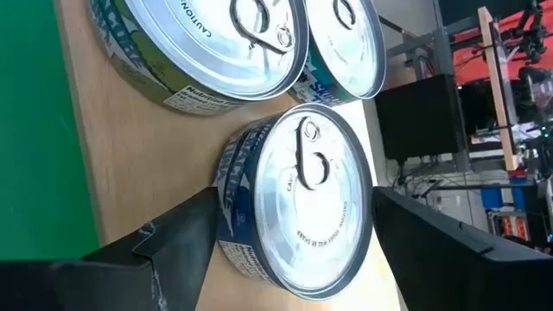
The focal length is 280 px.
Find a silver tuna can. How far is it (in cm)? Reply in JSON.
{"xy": [342, 76], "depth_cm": 15.1}
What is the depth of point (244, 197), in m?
0.10
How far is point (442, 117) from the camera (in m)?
2.07
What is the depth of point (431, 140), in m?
2.13
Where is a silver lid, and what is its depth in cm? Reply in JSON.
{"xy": [309, 198], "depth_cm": 11.9}
